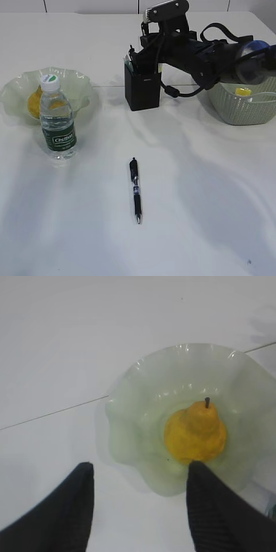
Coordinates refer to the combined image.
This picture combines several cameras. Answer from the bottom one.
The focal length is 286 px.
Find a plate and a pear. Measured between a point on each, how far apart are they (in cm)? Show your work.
Plate: at (140, 393), depth ≈ 41.6 cm
Pear: at (195, 433), depth ≈ 32.3 cm
Offset across the image ≈ 7.8 cm
Depth offset = 41.6 - 32.3 = 9.3 cm
Distance = √(offset across the image² + depth offset²) = √(7.8² + 9.3²) = 12.1 cm
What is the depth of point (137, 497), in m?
0.363
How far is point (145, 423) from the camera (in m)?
0.414
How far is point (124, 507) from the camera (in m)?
0.359
